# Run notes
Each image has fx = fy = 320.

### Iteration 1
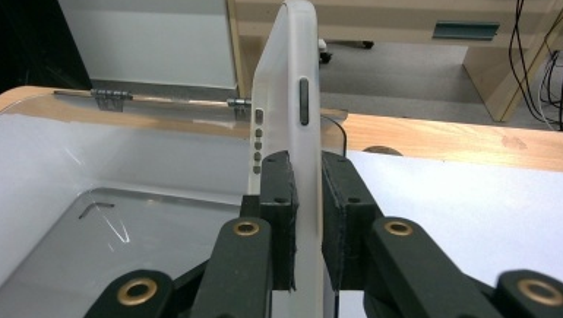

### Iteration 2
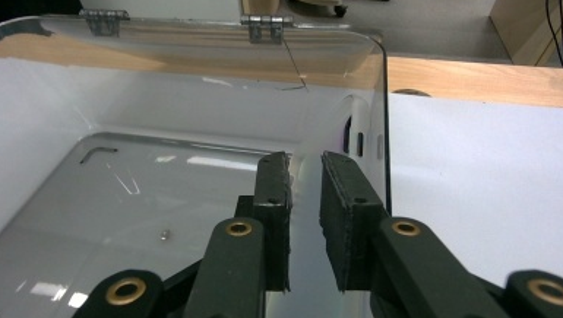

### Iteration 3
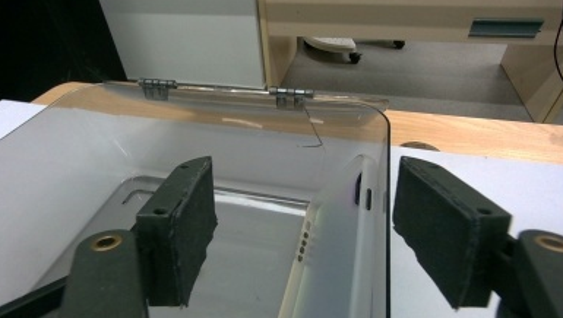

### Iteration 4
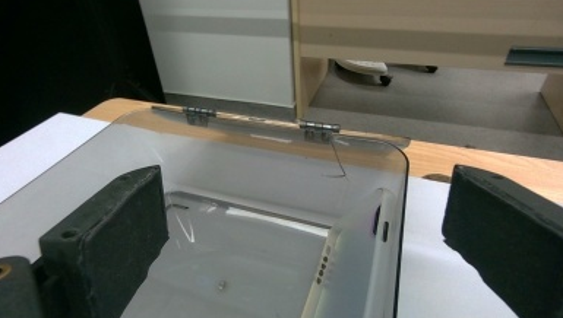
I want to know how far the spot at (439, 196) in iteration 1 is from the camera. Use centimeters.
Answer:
27.6 cm.
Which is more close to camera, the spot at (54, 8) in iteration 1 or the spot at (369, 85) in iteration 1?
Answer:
The spot at (54, 8) in iteration 1.
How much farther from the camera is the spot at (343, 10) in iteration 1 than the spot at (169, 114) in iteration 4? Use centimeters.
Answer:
92.4 cm.
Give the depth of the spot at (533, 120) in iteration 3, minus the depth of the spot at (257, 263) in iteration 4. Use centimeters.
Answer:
106.6 cm.
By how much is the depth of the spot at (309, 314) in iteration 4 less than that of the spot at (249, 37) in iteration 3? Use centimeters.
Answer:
111.0 cm.
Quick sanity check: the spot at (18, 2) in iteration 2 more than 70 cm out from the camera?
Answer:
Yes.
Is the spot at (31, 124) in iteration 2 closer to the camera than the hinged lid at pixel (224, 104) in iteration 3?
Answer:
No.
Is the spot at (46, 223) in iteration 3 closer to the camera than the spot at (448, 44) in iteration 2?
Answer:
Yes.
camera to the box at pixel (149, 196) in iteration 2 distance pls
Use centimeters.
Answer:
22.1 cm.
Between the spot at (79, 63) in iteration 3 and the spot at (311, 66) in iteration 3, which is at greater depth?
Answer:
The spot at (311, 66) in iteration 3.
